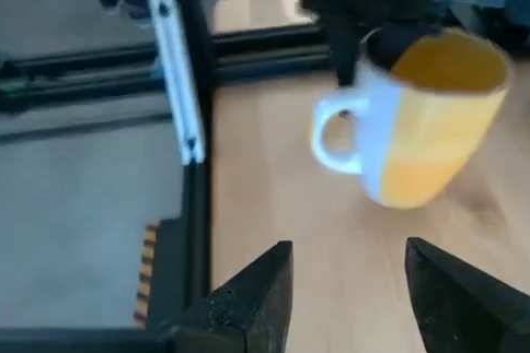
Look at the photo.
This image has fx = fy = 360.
Find the gripper displacement, left-right and up-down in the camera view, that aligns it with the yellow-orange mug at x=427, y=115. Report lengths in centimetres. Reply in plain English.
Answer:
The horizontal and vertical correction to target the yellow-orange mug at x=427, y=115 is 5.0cm to the right and 3.0cm up.
Give the along-axis distance from the fingertip plane to the yellow-orange mug at x=427, y=115. Report lengths in centimetres. Reply in plain English.
Answer:
The forward offset of the yellow-orange mug at x=427, y=115 from the gripper's fingertips along the tool axis is 9.5cm.
